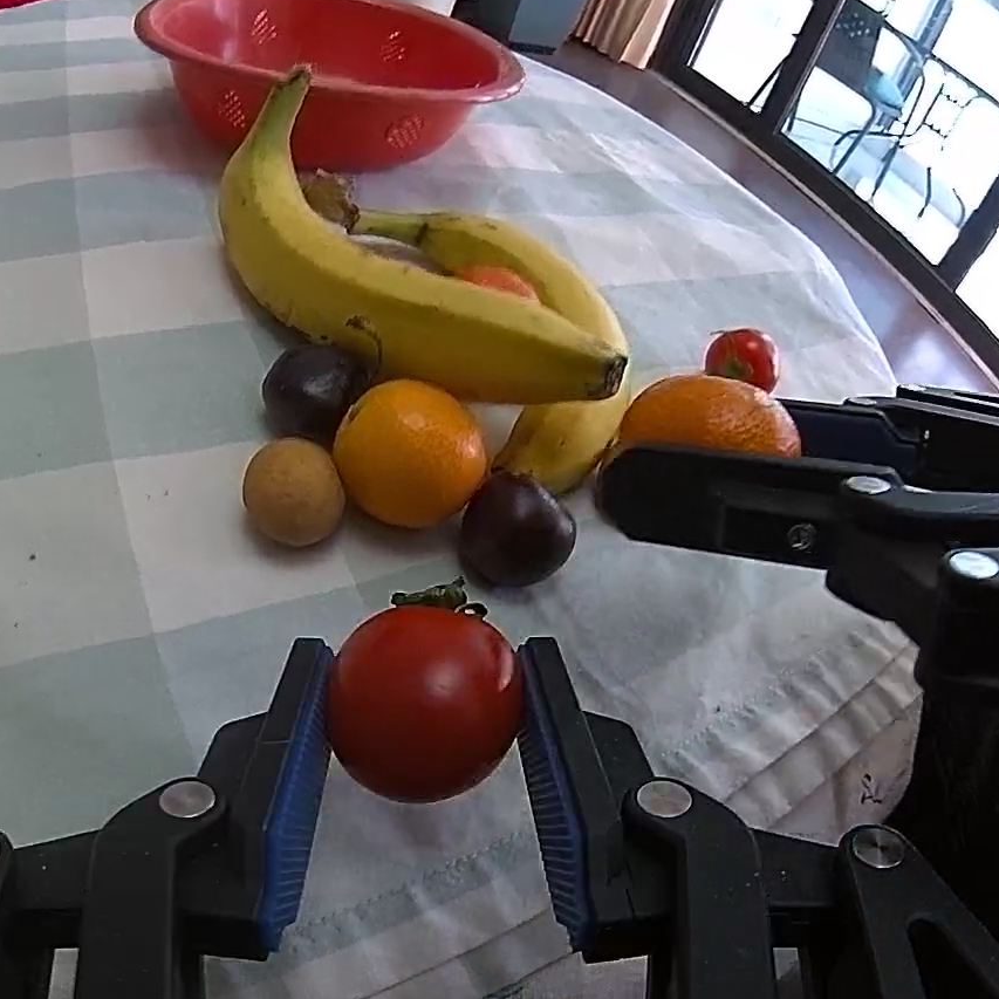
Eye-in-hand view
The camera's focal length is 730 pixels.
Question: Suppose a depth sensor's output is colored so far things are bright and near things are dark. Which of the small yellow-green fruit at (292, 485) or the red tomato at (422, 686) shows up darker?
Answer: the red tomato

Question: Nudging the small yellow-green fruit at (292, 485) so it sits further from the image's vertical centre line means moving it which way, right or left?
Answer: left

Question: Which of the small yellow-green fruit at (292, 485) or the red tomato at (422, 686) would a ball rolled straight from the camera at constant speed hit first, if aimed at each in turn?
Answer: the red tomato

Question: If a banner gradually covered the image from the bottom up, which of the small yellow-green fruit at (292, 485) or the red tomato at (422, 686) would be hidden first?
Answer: the red tomato

